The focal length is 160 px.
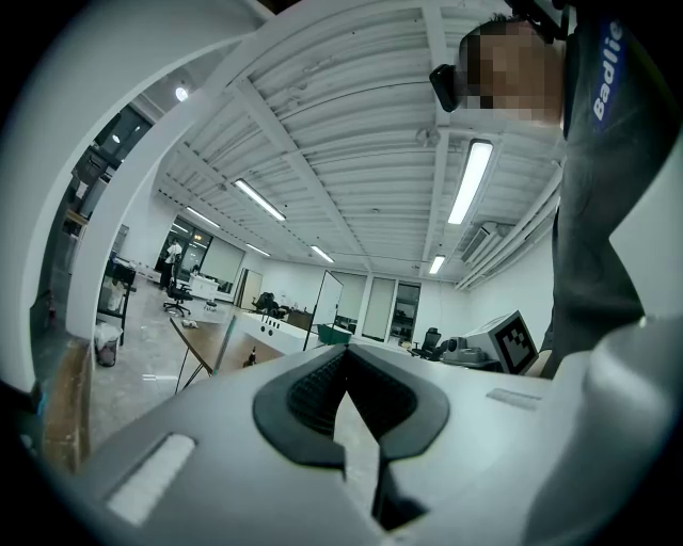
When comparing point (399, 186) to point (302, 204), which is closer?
point (399, 186)

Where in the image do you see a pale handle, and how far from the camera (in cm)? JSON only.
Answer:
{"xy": [223, 347], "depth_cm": 54.6}

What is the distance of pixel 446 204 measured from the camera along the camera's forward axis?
202.2 cm

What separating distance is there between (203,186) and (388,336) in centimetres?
665.5

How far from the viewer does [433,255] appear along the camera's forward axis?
362.4 centimetres

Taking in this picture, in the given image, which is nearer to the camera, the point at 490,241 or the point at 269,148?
the point at 269,148

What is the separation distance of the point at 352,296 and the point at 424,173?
14.685ft

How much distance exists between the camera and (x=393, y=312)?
4.939 metres

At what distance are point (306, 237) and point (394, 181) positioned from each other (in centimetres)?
315.5

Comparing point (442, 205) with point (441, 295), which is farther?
point (441, 295)

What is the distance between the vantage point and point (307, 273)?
577.8cm

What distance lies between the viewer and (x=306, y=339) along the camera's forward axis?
2.249 metres

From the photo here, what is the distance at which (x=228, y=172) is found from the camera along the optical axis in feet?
7.679

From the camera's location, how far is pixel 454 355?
16.4cm

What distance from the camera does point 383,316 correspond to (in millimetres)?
5055

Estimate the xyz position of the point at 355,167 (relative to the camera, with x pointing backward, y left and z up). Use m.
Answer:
(-1.927, -0.159, 1.327)

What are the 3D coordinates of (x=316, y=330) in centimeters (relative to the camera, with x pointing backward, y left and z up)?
(-560.3, 100.5, -228.4)

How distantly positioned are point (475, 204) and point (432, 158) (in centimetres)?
88.4
